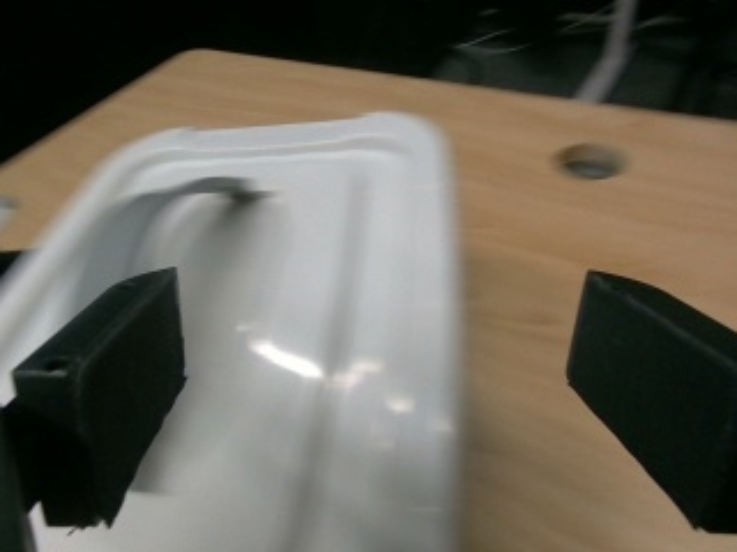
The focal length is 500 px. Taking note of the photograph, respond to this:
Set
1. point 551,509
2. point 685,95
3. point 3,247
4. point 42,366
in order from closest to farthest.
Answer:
point 42,366, point 551,509, point 3,247, point 685,95

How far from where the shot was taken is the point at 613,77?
1.73 metres

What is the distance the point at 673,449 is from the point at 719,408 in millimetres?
11

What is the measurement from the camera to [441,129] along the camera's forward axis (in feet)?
1.54

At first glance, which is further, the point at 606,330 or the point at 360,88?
the point at 360,88

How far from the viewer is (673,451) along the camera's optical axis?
7.6 centimetres

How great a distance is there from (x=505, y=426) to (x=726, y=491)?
20.6 cm

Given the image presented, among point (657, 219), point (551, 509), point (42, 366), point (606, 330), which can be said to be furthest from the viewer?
point (657, 219)

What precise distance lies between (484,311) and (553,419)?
78 mm

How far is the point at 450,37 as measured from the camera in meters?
1.80

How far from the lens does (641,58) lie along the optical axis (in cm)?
181.8

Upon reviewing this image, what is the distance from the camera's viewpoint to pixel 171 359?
8.8 cm

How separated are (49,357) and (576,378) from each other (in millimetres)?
88

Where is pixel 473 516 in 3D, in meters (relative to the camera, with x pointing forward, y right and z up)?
(0.239, 0.049, -0.113)

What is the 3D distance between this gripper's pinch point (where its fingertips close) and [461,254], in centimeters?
25.5

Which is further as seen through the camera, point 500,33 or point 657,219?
point 500,33

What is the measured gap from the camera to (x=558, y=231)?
0.36 m

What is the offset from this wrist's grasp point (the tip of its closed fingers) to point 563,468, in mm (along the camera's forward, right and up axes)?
(139, 95, -85)

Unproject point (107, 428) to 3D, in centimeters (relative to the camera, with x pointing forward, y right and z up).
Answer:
(6.6, -3.6, -2.1)

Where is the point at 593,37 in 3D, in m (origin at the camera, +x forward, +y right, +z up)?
(1.881, 0.808, 0.865)

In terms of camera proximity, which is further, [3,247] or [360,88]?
[360,88]

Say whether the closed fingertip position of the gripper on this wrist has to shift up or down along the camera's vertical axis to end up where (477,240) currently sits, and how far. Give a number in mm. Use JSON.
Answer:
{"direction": "up", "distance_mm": 34}

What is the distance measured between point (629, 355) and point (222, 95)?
0.57 meters

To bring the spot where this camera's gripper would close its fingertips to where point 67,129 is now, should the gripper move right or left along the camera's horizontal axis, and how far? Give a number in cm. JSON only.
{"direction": "left", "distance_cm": 34.8}

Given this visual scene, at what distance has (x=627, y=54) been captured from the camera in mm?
1816

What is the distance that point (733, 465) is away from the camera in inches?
2.71

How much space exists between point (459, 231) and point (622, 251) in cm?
10.7
